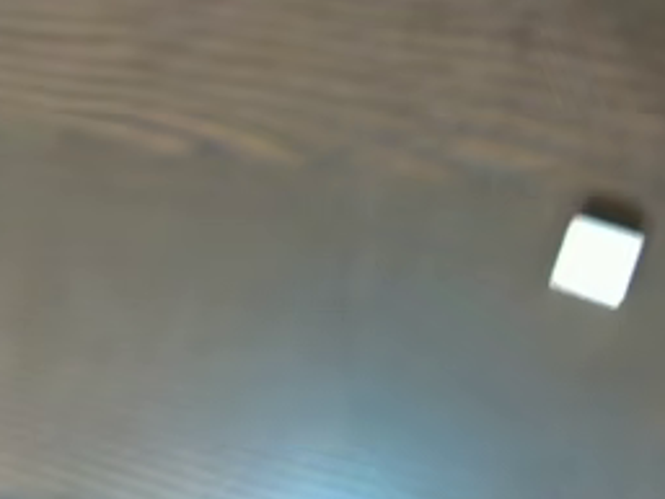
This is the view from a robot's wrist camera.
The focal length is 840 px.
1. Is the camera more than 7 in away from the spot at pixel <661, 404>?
Yes.
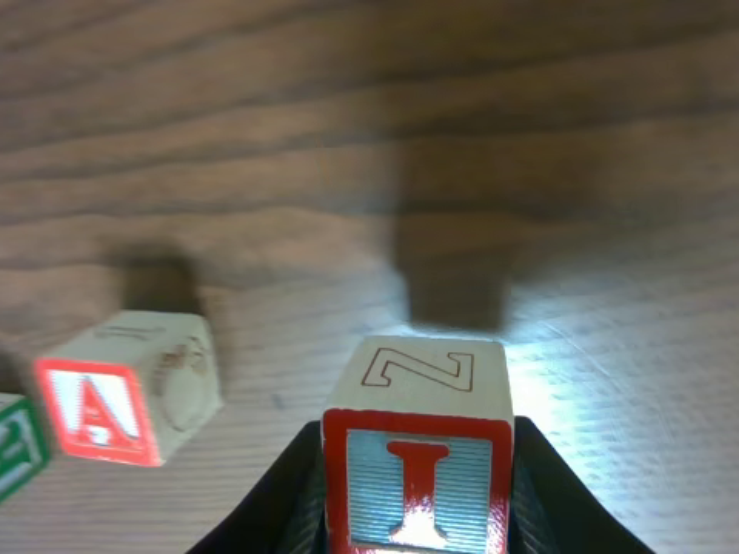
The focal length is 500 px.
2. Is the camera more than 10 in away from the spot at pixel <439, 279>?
No.
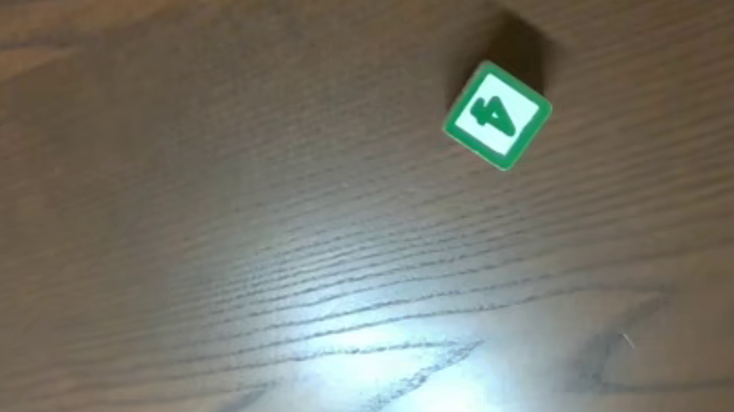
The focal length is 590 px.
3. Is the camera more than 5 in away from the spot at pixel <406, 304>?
Yes.
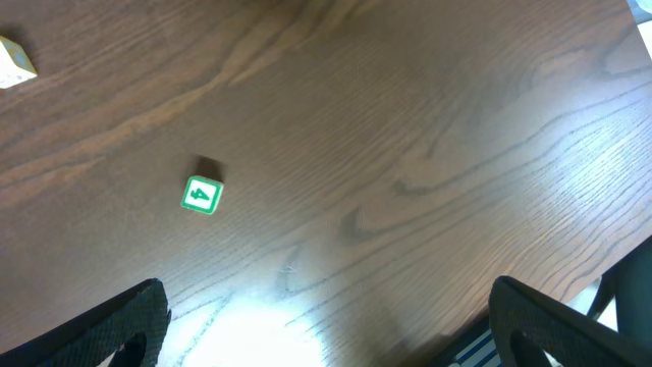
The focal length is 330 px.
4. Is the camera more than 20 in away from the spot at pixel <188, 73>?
No.
